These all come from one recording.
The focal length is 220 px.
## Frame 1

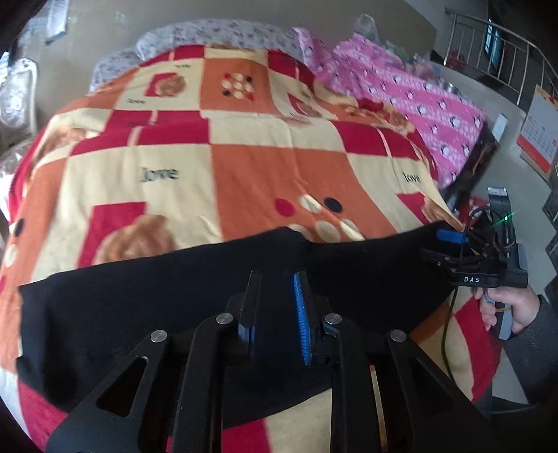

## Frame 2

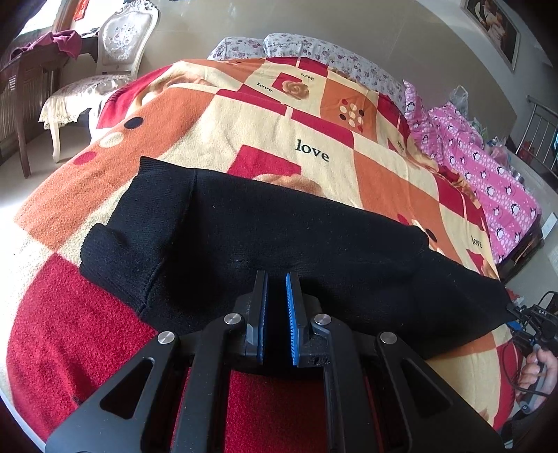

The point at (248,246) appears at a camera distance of 13.7 centimeters.
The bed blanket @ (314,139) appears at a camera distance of 32.2 centimeters.
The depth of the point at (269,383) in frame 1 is 12.6 centimeters.
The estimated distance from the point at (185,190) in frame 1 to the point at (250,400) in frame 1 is 24.2 centimeters.
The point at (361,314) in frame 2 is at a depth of 13.4 centimeters.
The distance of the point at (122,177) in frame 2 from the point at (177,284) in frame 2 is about 14.2 centimeters.
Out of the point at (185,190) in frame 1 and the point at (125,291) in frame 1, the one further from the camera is the point at (185,190) in frame 1.
